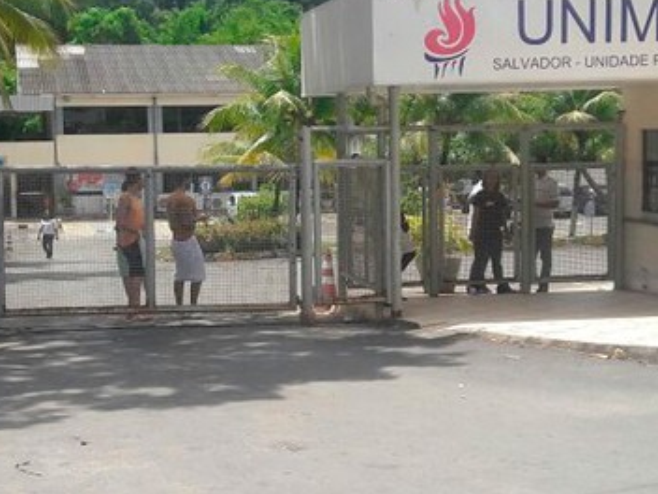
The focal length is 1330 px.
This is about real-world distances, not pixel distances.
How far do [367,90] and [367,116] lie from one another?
38.0ft

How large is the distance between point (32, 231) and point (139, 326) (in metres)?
1.59

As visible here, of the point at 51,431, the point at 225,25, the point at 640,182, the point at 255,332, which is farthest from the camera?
the point at 225,25

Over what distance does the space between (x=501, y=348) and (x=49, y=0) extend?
1684 centimetres

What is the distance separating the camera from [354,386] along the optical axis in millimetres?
10917

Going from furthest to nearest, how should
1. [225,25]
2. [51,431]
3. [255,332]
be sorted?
[225,25]
[255,332]
[51,431]

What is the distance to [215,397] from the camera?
34.2 ft

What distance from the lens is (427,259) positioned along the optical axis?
1710 centimetres

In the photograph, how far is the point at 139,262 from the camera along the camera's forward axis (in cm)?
1498

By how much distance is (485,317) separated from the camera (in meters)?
14.7

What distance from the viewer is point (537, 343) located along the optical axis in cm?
1289

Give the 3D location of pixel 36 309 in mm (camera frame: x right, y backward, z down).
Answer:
(-3272, -14845, 700)

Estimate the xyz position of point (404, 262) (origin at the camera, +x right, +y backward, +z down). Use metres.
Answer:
(0.93, -16.40, 0.20)

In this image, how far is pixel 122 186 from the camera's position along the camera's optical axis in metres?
15.1

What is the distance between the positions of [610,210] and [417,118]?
30.0 feet

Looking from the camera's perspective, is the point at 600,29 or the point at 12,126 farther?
the point at 12,126

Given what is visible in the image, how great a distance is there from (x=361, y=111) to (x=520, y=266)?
10410mm

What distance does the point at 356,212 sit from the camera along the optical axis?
15796 millimetres

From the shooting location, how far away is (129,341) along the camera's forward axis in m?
13.8

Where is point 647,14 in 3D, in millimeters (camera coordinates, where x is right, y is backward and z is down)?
(3476, -14474, -2539)

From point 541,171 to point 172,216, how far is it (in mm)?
4915

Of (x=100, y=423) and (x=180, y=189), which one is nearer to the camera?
(x=100, y=423)

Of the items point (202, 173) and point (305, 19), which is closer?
point (202, 173)
